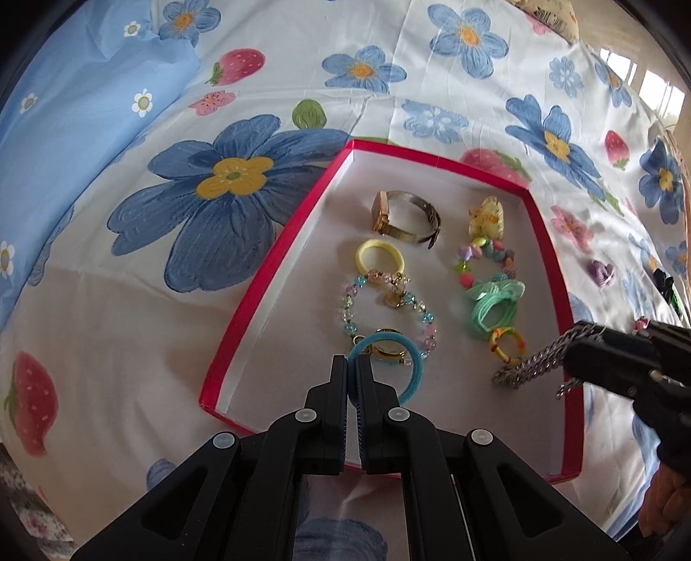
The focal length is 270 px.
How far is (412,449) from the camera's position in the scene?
0.064m

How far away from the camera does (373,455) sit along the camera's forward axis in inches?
2.60

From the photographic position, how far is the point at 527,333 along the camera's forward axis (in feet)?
0.539

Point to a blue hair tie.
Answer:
(406, 367)

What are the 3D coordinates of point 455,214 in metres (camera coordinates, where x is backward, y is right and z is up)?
(-0.233, 0.102, 0.078)

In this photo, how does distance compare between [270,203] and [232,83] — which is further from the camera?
[232,83]

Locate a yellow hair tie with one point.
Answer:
(380, 255)

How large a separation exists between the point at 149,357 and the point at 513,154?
0.504 m

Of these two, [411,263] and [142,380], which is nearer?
[142,380]

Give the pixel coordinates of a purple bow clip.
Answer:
[603,273]

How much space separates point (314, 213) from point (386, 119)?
24.2cm

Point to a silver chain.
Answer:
(529, 365)

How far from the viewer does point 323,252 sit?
19.7 centimetres

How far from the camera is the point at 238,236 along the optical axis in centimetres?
19.4

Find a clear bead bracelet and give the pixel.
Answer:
(389, 311)

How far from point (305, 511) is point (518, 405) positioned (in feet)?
0.456

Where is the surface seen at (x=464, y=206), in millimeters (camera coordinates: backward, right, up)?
(-242, 116, 90)

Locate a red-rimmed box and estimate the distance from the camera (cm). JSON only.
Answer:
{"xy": [277, 263], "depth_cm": 16.8}

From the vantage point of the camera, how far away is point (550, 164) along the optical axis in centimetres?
34.0

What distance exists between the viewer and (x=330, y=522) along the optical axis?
8.5 centimetres

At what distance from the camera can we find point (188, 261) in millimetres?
179

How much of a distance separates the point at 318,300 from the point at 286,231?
0.169ft

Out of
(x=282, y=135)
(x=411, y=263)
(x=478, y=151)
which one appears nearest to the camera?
(x=411, y=263)
